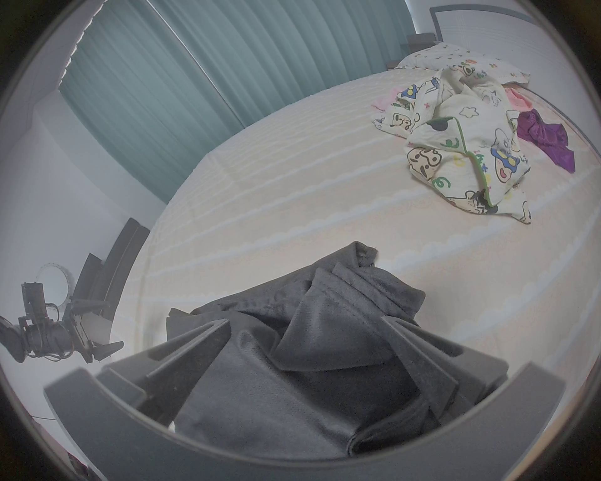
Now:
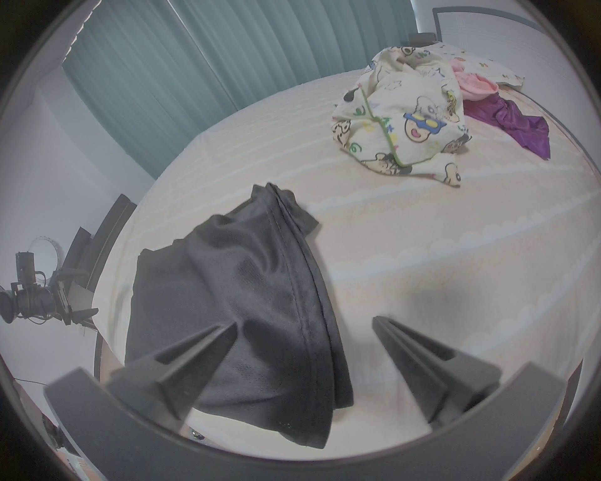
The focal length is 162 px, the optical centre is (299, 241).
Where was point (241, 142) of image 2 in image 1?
[269, 163]
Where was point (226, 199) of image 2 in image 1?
[279, 239]
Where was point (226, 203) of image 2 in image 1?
[282, 244]
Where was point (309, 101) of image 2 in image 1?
[335, 114]
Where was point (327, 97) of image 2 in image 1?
[355, 109]
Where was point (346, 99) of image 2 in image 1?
[434, 126]
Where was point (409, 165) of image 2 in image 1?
[496, 205]
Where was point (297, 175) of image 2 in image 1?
[375, 211]
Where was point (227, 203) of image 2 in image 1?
[283, 245]
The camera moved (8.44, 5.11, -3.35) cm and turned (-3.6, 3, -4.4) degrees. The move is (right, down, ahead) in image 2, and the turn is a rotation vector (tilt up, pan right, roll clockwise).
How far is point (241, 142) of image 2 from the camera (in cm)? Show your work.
In image 1: (269, 163)
Lens distortion: too large to triangulate
Estimated depth ≈ 39.7 cm
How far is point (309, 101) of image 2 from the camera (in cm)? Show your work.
In image 1: (335, 114)
Lens distortion: too large to triangulate
Estimated depth ≈ 42.5 cm
